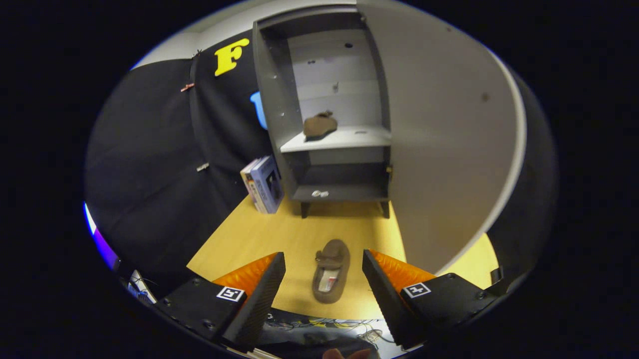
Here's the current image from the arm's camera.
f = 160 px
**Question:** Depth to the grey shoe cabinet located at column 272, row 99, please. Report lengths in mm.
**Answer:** 407 mm

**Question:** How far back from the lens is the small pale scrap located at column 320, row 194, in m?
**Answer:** 0.56 m

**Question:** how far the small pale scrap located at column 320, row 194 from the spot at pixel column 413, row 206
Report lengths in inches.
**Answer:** 13 in

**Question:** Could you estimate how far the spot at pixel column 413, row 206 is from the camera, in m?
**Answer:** 0.29 m

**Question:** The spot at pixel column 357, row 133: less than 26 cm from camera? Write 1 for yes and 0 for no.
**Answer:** 0

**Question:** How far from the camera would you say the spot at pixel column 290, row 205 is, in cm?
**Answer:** 73 cm

